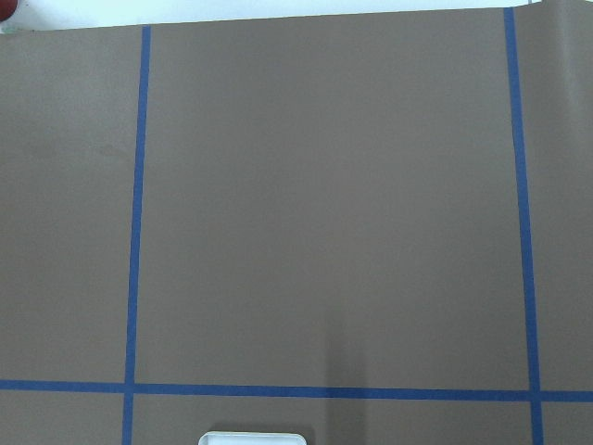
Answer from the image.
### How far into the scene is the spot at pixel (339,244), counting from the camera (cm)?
Close to 44.3 cm.

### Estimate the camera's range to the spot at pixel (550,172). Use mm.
About 434 mm from the camera.

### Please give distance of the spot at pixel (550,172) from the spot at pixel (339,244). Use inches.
~8.8 in

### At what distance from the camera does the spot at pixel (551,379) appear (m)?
0.409 m, roughly.

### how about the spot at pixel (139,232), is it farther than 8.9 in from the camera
yes

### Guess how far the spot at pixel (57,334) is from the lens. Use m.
0.456 m.

